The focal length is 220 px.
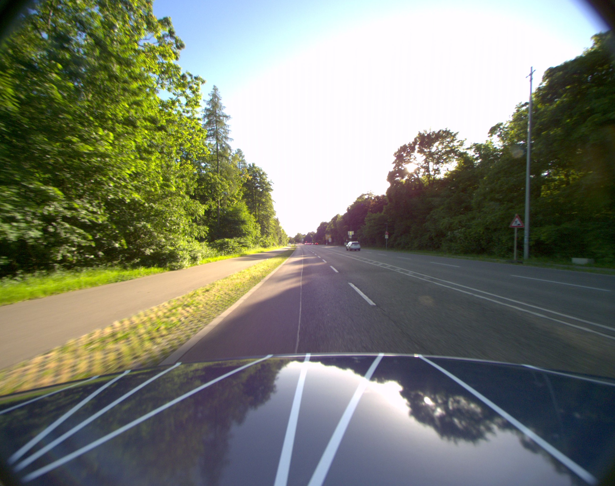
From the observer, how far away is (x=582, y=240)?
13.7m

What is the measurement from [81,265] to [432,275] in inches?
631

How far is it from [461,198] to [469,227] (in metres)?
6.96

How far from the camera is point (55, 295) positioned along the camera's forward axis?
6.84 metres

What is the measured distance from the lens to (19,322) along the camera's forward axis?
4.79 metres

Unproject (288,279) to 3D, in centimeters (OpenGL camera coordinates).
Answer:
(-95, -159, -1007)

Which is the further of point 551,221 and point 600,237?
point 551,221

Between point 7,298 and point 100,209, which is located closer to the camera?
point 7,298

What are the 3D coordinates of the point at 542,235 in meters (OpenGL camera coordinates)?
(16.26, 0.65, -15.04)

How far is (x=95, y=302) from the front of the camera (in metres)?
6.38

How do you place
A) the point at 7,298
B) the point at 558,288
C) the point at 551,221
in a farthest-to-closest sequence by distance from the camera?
the point at 551,221 → the point at 558,288 → the point at 7,298

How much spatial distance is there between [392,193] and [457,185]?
8844 mm

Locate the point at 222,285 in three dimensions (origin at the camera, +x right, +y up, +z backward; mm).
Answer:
(-3511, -1623, -8795)

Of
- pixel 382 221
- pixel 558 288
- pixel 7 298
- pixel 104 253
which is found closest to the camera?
pixel 7 298

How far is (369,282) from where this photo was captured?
887cm

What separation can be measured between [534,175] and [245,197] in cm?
4640

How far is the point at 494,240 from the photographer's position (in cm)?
1905

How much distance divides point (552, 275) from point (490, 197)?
15227 mm

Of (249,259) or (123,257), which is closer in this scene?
(123,257)

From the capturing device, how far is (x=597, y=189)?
12295mm

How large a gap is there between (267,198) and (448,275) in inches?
1704

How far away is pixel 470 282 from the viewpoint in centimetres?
848

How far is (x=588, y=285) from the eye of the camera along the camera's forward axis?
24.2ft
